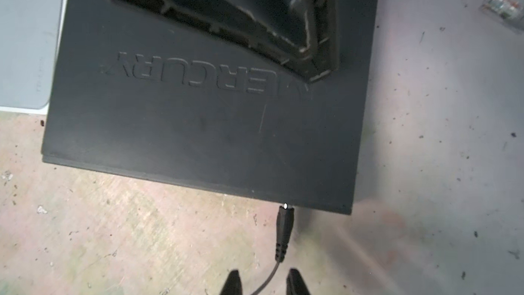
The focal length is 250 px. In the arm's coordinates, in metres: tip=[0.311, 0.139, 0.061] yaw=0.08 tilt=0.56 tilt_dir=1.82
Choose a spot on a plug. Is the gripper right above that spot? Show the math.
Plug: at (285, 228)
Spot straight below the gripper: (266, 240)
Error right in the picture ≈ 0.011 m
Error up in the picture ≈ 0.008 m
Picture right, in the arm's axes = (cos(yaw), sin(yaw)) = (cos(0.08), sin(0.08)) = (0.997, 0.080)
Picture up, in the arm's axes = (-sin(yaw), cos(yaw)) = (-0.080, 0.997)
Move = error right · picture right + error up · picture up = 0.011 · (0.997, 0.080) + 0.008 · (-0.080, 0.997) = (0.010, 0.009) m
New position = tip + move = (0.311, 0.139) + (0.010, 0.009) = (0.321, 0.148) m
Distance to move = √(0.010² + 0.009²) = 0.013 m
Lined up (within 0.02 m)? 0.013 < 0.02, so yes
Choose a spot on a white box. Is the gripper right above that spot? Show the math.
White box: at (0, 20)
Spot straight below the gripper: (266, 240)
Error right in the picture ≈ -0.173 m
Error up in the picture ≈ 0.129 m
Picture right, in the arm's axes = (cos(yaw), sin(yaw)) = (cos(0.08), sin(0.08)) = (0.997, 0.080)
Picture up, in the arm's axes = (-sin(yaw), cos(yaw)) = (-0.080, 0.997)
Move = error right · picture right + error up · picture up = -0.173 · (0.997, 0.080) + 0.129 · (-0.080, 0.997) = (-0.183, 0.115) m
New position = tip + move = (0.311, 0.139) + (-0.183, 0.115) = (0.128, 0.254) m
Distance to move = √((-0.183)² + 0.115²) = 0.216 m
Lined up (within 0.02 m)? 0.216 ≥ 0.02, so no
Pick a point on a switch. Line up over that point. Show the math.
Switch: at (206, 137)
Spot straight below the gripper: (266, 240)
Error right in the picture ≈ -0.028 m
Error up in the picture ≈ 0.053 m
Picture right, in the arm's axes = (cos(yaw), sin(yaw)) = (cos(0.08), sin(0.08)) = (0.997, 0.080)
Picture up, in the arm's axes = (-sin(yaw), cos(yaw)) = (-0.080, 0.997)
Move = error right · picture right + error up · picture up = -0.028 · (0.997, 0.080) + 0.053 · (-0.080, 0.997) = (-0.032, 0.051) m
New position = tip + move = (0.311, 0.139) + (-0.032, 0.051) = (0.279, 0.190) m
Distance to move = √((-0.032)² + 0.051²) = 0.060 m
Already lined up (within 0.02 m)? 0.060 ≥ 0.02, so no
